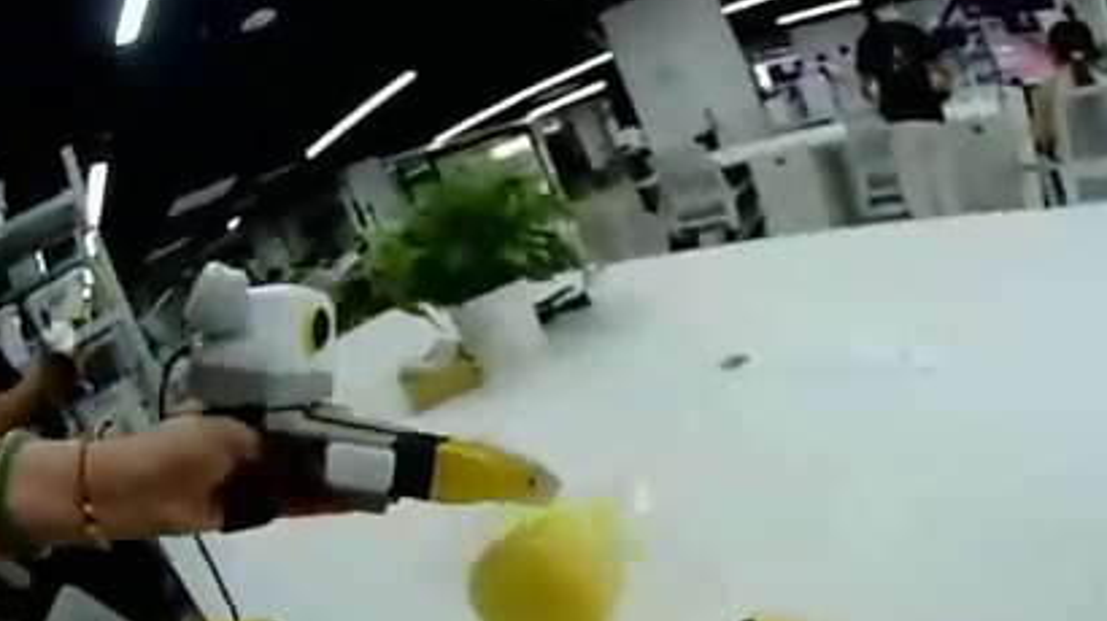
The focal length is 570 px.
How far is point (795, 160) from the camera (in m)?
2.740
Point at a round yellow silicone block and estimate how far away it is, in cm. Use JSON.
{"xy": [546, 579], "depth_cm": 27.1}
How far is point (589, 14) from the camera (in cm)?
482.9
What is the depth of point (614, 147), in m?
5.179
